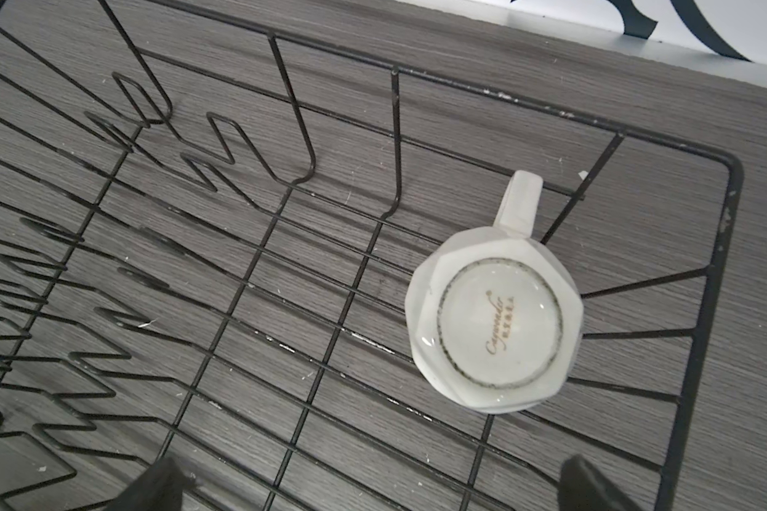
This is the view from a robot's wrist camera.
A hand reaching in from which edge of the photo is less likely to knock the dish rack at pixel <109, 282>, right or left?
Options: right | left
right
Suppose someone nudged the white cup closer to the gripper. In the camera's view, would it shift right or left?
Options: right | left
left
